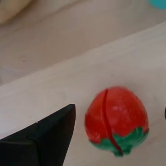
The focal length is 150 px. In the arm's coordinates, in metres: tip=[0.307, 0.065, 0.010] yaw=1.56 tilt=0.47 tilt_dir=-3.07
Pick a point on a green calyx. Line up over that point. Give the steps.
Green calyx: at (127, 140)
Spot straight below the gripper: (117, 110)
Offset right in the picture ~ 0.006 m
Offset up in the picture ~ -0.018 m
Picture right, in the arm's axes = (cos(yaw), sin(yaw)) = (cos(1.56), sin(1.56)) = (0.011, 1.000)
Picture up, in the arm's axes = (-sin(yaw), cos(yaw)) = (-1.000, 0.011)
Move = offset right * picture right + offset up * picture up = 0.006 * (0.011, 1.000) + (-0.018) * (-1.000, 0.011) = (0.018, 0.006) m
Target = tip + move = (0.307, 0.065) + (0.018, 0.006) = (0.325, 0.071) m
Length of the move = sqrt(0.018**2 + 0.006**2) = 0.019 m
Lined up to begin with (within 0.02 m)? 0.019 < 0.02, so yes
